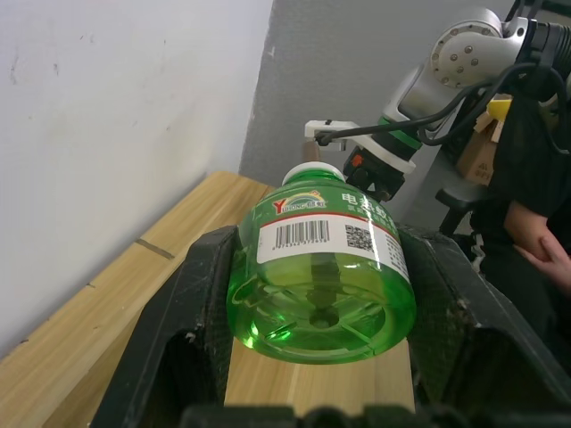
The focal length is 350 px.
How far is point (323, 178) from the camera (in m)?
0.094
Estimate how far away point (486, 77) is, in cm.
28.5
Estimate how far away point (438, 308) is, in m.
0.066
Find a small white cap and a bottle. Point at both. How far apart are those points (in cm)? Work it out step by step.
Small white cap: at (310, 165), depth ≈ 11.0 cm
Bottle: at (319, 292), depth ≈ 6.9 cm
Offset across the image ≈ 3.0 cm
Depth offset = 11.0 - 6.9 = 4.1 cm
Distance = √(offset across the image² + depth offset²) = √(3.0² + 4.1²) = 5.1 cm
